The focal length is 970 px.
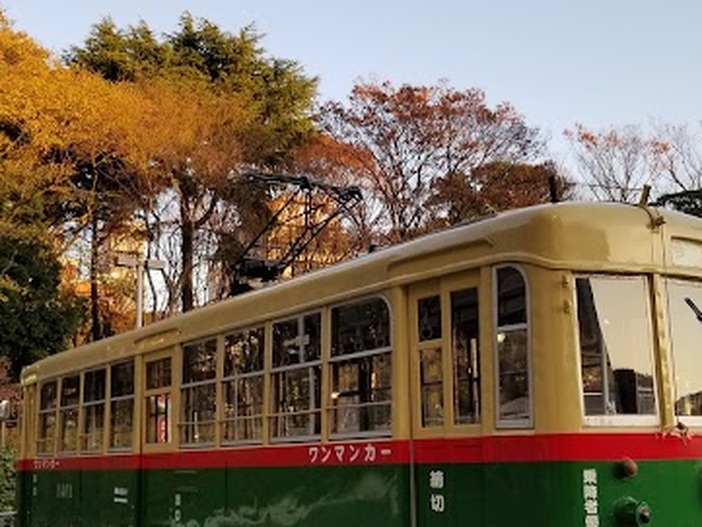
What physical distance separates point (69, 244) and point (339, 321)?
86.4 ft

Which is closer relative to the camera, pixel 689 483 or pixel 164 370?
pixel 689 483

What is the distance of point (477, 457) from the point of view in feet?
19.3

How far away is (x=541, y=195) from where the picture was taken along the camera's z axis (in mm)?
26945

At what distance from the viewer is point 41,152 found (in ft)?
92.4

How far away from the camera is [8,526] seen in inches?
724

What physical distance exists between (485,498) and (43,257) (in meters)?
26.4

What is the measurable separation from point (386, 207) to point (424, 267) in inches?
797

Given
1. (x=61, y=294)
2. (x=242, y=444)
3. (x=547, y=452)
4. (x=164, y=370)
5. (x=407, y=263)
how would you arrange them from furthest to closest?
(x=61, y=294)
(x=164, y=370)
(x=242, y=444)
(x=407, y=263)
(x=547, y=452)

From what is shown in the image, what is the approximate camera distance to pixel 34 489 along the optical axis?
43.9 feet

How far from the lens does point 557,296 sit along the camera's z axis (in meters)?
5.76

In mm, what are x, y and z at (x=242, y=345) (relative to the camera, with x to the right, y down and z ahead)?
(-938, 708, 8430)

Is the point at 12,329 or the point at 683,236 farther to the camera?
the point at 12,329

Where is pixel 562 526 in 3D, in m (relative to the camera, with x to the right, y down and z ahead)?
(1.21, 1.49, 5.41)

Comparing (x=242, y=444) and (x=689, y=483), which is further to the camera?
(x=242, y=444)

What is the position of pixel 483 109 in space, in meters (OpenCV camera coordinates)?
(3.74, -4.33, 27.15)

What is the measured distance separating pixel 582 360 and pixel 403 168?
2123 cm

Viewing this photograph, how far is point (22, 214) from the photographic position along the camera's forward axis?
27.4 metres

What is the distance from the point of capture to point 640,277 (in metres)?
6.02

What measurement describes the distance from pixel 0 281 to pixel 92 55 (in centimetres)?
1027

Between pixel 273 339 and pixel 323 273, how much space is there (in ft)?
2.65

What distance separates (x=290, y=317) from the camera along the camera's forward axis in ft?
25.5

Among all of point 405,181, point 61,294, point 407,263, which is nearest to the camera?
point 407,263
